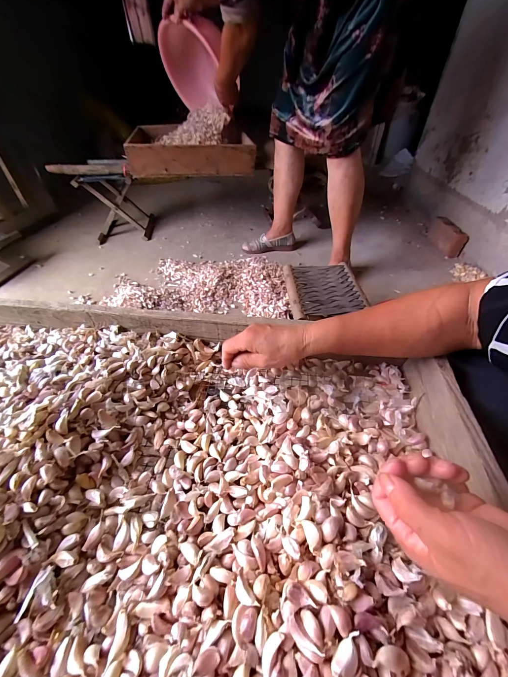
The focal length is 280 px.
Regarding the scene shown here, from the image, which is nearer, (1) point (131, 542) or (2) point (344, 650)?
(2) point (344, 650)

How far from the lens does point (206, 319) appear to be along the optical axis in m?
0.407

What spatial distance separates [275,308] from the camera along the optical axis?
0.962m

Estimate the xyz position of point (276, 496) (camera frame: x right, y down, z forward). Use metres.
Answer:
(0.023, 0.156, 0.276)

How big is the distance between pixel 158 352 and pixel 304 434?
0.768 feet

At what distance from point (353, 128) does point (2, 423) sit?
111.5cm

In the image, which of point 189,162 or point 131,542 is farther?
point 189,162

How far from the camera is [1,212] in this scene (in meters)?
1.445

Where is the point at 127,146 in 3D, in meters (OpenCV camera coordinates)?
(-0.472, -0.721, 1.030)

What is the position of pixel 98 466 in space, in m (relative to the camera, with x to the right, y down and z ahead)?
(-0.173, 0.142, 0.308)

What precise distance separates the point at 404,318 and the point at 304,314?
430 mm

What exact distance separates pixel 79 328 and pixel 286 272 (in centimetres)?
62.3

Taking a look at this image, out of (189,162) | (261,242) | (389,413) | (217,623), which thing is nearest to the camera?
(217,623)

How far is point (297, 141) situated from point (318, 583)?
3.821 ft

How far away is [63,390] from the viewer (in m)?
0.336

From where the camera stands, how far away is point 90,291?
1132mm

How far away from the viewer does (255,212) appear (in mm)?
1827

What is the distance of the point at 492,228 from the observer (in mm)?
1174

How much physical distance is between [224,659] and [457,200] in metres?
1.816

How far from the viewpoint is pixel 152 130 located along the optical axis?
56.98 inches

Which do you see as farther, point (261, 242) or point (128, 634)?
point (261, 242)

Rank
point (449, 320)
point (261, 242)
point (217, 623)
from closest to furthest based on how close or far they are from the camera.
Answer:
point (217, 623) → point (449, 320) → point (261, 242)

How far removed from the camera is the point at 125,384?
36.6 centimetres
